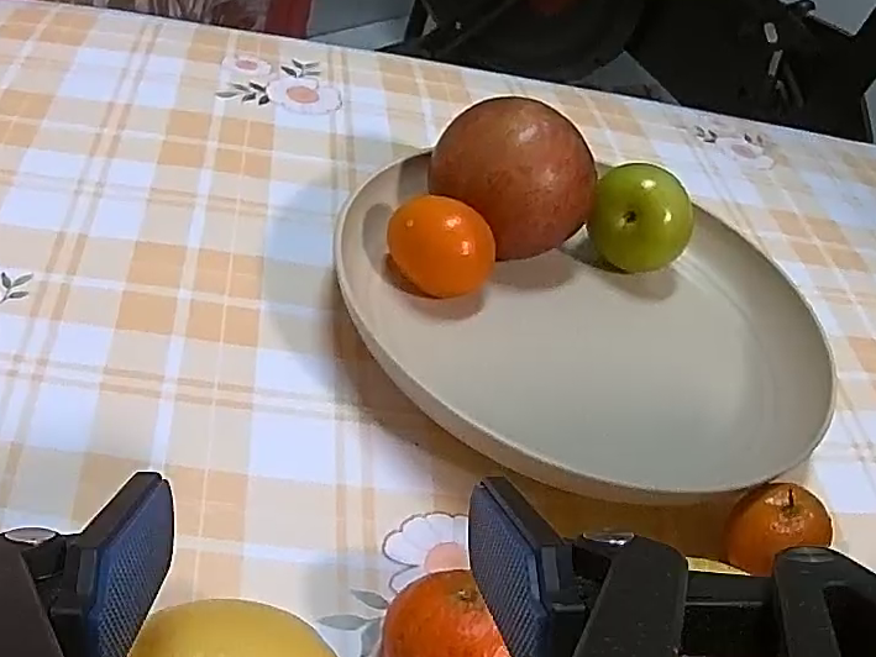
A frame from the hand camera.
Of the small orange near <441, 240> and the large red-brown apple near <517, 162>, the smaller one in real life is the small orange.
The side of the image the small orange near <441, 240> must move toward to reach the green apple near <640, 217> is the right.
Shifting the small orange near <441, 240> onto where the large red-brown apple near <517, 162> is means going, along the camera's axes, 3.0cm to the right, 2.9cm up and 0.9cm forward.
